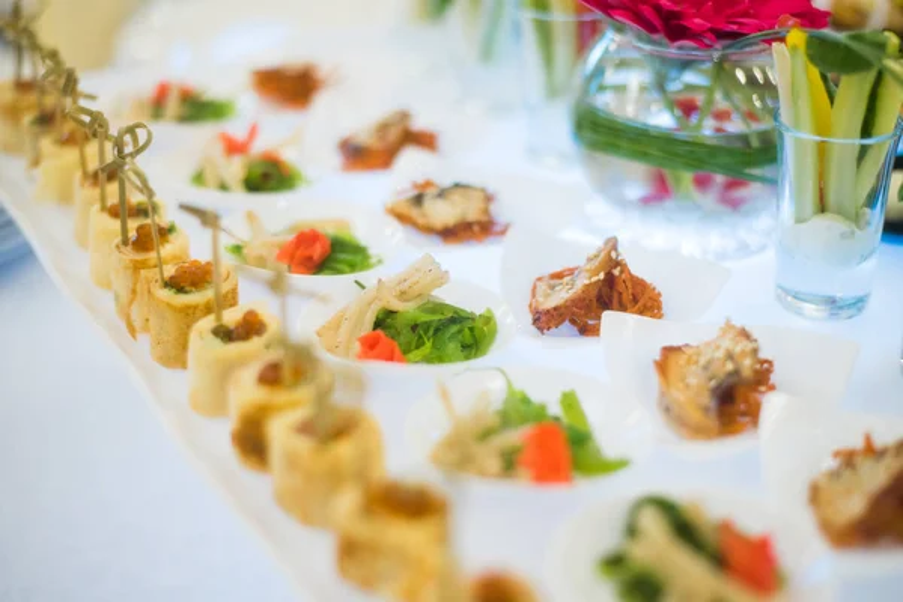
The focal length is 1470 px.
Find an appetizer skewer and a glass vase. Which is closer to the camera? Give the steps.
Appetizer skewer: pixel (274, 389), depth ≈ 54.4 cm
Glass vase: pixel (679, 143), depth ≈ 67.1 cm
Depths: 54.4 < 67.1
Closer: appetizer skewer
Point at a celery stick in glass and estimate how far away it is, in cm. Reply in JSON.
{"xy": [802, 145], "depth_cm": 60.3}
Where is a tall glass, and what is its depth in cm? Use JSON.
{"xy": [553, 77], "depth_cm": 80.8}
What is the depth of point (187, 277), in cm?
61.8
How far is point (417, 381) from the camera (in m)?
0.580
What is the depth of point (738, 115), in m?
0.674
